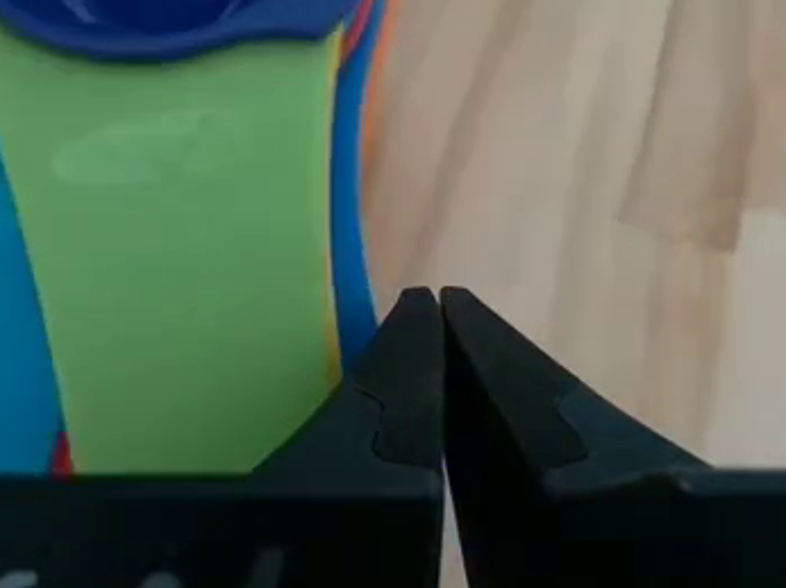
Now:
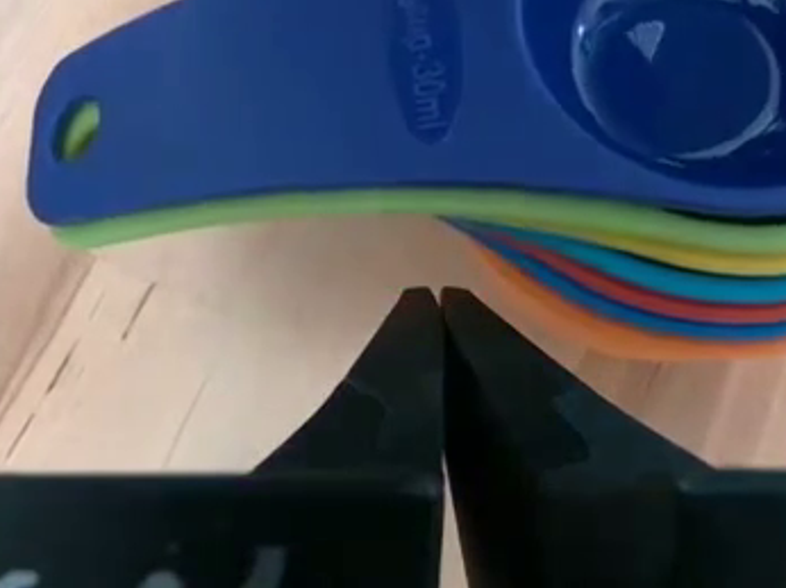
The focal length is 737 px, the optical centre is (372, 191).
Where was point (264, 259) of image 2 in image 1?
out of view
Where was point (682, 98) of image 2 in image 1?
out of view
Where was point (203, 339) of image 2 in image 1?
out of view
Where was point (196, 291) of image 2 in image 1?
out of view
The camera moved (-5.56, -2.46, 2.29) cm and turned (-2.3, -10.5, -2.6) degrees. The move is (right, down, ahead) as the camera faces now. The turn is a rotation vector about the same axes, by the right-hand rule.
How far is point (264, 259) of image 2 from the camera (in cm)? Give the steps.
In image 1: out of view, so can't triangulate
Estimated depth ≈ 16.4 cm
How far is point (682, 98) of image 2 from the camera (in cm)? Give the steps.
In image 1: out of view, so can't triangulate
Estimated depth ≈ 9.5 cm
